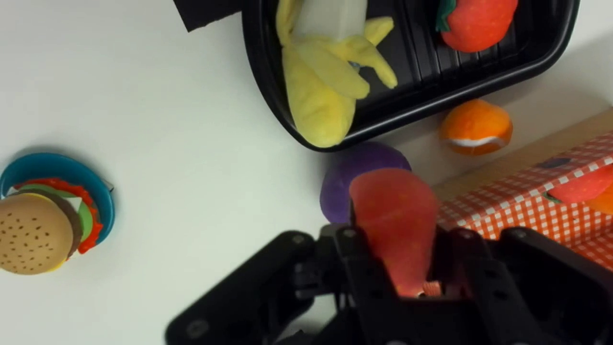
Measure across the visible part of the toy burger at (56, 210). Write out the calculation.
Physical size ≈ 9.7 cm
Edge pixels: (56, 154), (56, 268)
Apparent size = 268 - 154 = 114 px
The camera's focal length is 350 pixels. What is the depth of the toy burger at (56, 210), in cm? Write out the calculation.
Distance from the camera = focal length * physical size / apparent size = 350 * 9.7 / 114 = 29.8 cm
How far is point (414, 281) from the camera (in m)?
0.131
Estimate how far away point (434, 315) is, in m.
0.090
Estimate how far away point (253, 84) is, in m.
0.302
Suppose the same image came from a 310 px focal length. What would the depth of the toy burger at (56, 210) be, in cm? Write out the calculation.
Distance from the camera = focal length * physical size / apparent size = 310 * 9.7 / 114 = 26.4 cm
